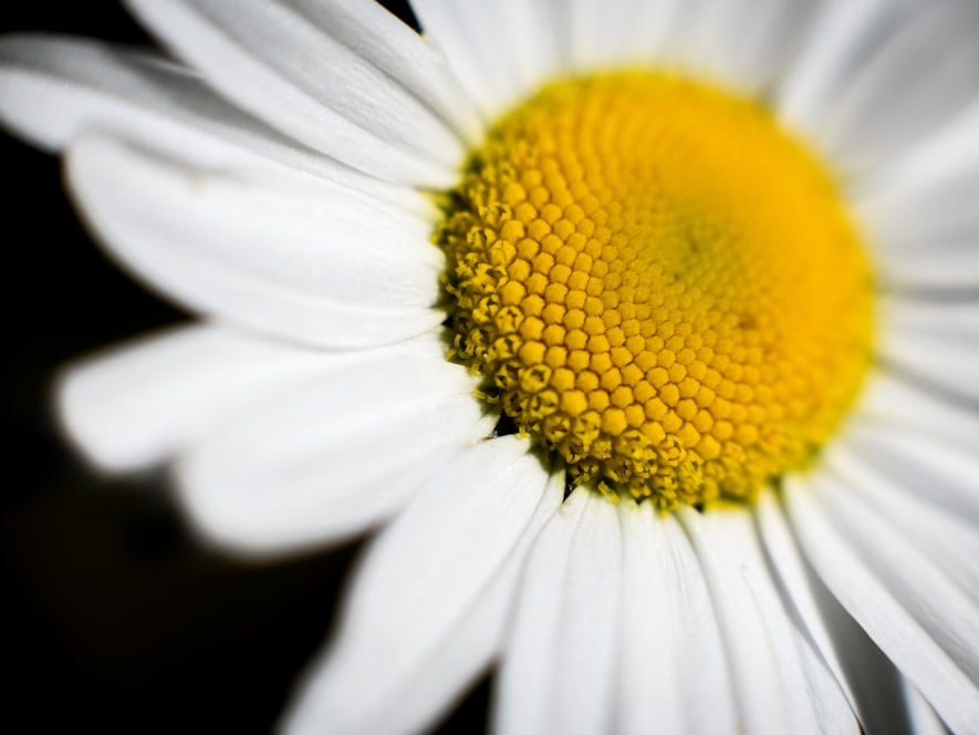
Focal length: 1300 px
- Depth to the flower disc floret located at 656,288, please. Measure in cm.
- Along the camera's viewing axis, the flower disc floret located at 656,288 is 4.6 cm out.
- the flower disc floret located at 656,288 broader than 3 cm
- No
